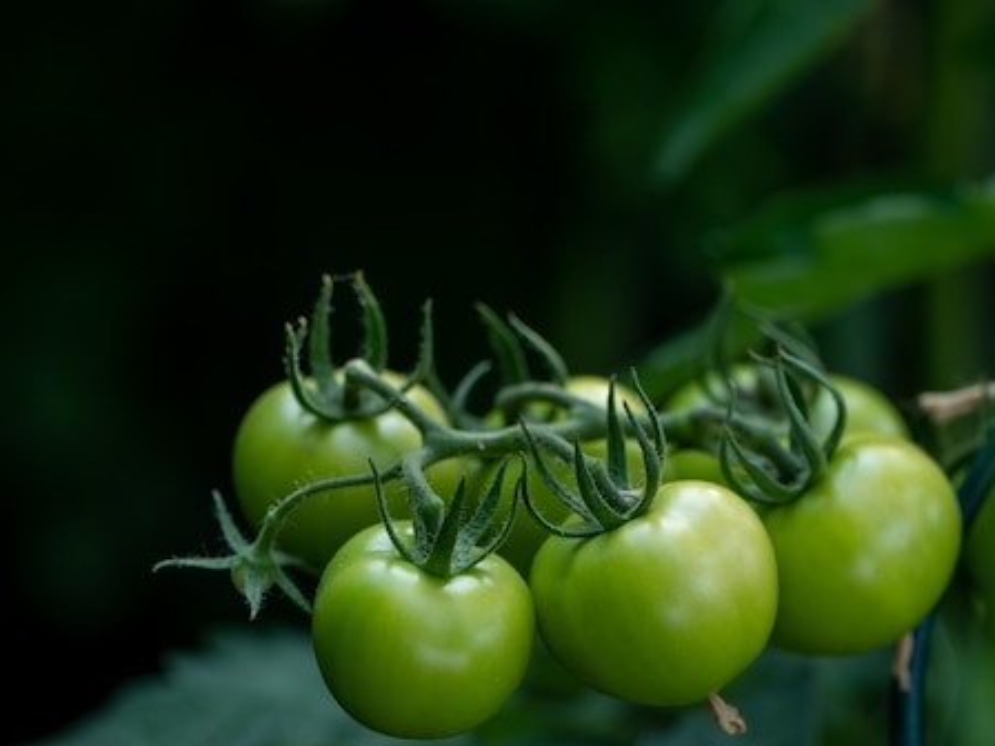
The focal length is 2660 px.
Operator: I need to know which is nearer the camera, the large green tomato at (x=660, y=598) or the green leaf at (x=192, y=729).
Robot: large green tomato
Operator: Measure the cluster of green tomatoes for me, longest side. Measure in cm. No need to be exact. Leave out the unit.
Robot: 14
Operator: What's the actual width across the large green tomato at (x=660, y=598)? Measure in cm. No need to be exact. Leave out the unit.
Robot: 4
